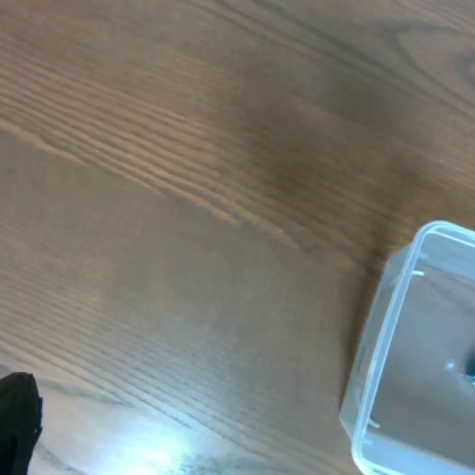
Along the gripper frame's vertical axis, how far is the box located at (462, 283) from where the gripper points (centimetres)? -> 14.4 cm down
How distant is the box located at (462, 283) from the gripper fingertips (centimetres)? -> 35.7 cm
